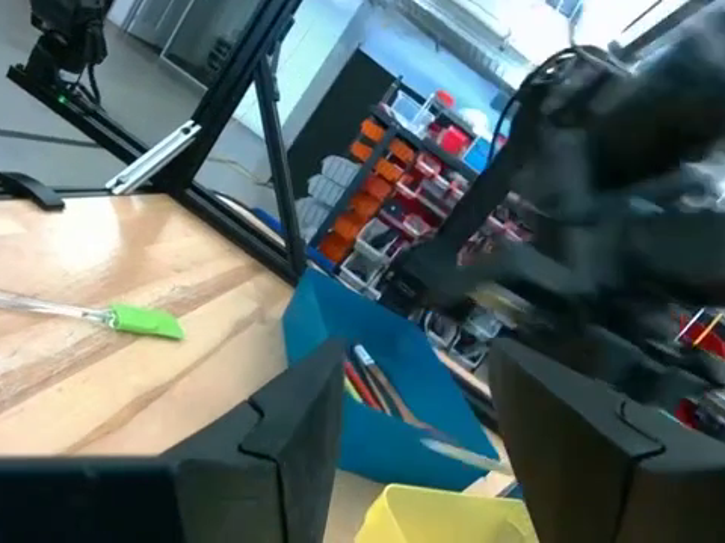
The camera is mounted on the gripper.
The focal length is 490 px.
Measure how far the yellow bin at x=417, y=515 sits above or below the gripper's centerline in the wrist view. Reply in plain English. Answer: Estimate: 21.6cm down.
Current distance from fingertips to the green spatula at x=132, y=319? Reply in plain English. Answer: I estimate 35.2cm.
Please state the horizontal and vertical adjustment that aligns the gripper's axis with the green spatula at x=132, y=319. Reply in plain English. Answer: The gripper should go 20.4cm left and 11.7cm down.
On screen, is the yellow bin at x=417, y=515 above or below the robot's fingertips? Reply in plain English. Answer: In the picture, the yellow bin at x=417, y=515 is below the robot's fingertips.
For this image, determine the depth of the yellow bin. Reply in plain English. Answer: The yellow bin sits about 33.4cm away.
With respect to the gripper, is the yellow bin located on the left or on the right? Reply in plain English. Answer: Right!
